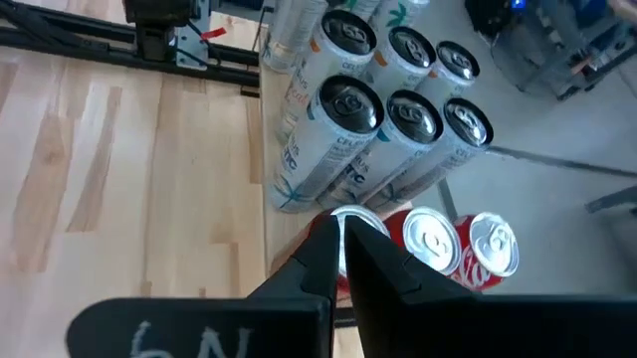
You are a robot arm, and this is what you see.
[INFO] depth of point (328,73): 0.29 metres.
[INFO] farther of point (410,163) and point (631,130): Point (631,130).
[INFO] nearer the camera, point (547,76) or point (163,103): Point (163,103).
[INFO] point (514,67) range from camera: 2.96 metres.
[INFO] depth to point (510,164): 2.25 metres.
